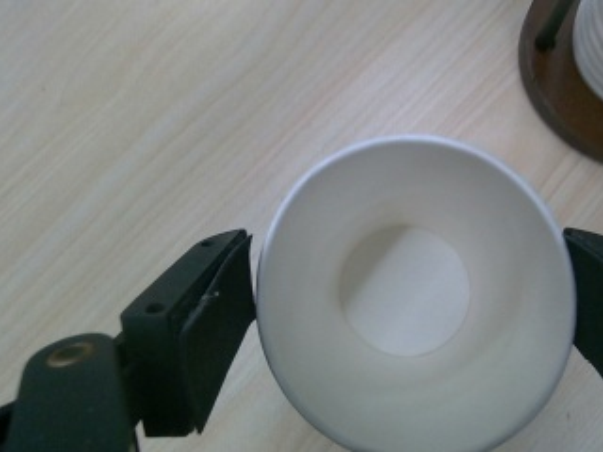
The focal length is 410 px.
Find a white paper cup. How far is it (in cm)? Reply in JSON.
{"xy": [404, 332], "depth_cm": 14.7}
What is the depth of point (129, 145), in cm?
18.6
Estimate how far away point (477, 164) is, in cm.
9.1
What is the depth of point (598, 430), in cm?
15.7
